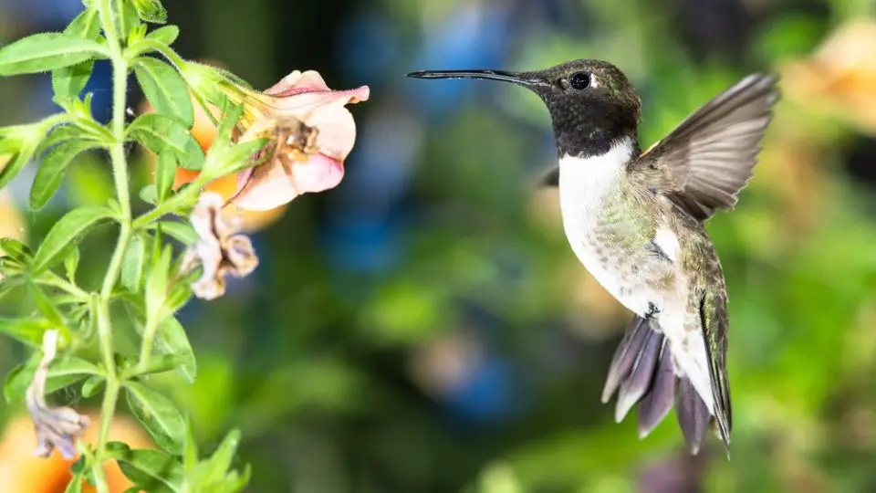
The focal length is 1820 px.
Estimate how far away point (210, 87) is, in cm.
30.3
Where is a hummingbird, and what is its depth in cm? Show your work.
Pixel: (651, 229)
Endpoints: (613, 65), (698, 451)
Apparent size = √((698 − 613)² + (451 − 65)²) = 395 px
Physical size ≈ 7.3 cm
Distance from the camera = focal length × physical size ÷ apparent size = 1820 × 7.3 ÷ 395 = 33.6 cm
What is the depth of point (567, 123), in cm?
32.4
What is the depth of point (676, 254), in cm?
33.8
